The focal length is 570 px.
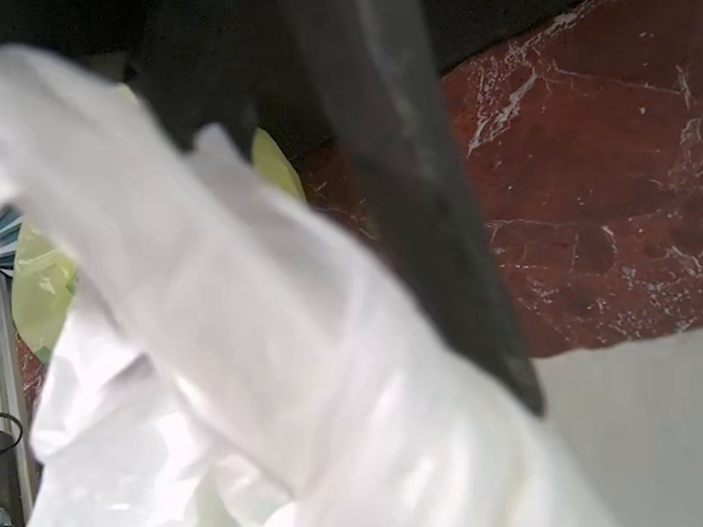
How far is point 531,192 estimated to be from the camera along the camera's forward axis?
14.75 inches

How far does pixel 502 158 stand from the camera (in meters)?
0.397

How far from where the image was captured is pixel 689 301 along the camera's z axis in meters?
0.305

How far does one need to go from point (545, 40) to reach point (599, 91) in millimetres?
64

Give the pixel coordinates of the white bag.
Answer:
(431, 525)

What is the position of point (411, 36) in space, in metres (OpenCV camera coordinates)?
(0.006, -0.023, 0.066)

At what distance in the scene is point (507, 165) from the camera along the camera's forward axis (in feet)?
1.287

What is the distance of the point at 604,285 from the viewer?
325 millimetres

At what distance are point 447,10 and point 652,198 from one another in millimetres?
175

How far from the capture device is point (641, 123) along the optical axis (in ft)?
1.215

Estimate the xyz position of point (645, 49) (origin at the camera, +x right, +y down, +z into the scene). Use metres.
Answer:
(0.176, -0.120, 0.398)

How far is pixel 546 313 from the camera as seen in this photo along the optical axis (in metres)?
0.328

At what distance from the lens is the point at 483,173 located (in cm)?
39.7
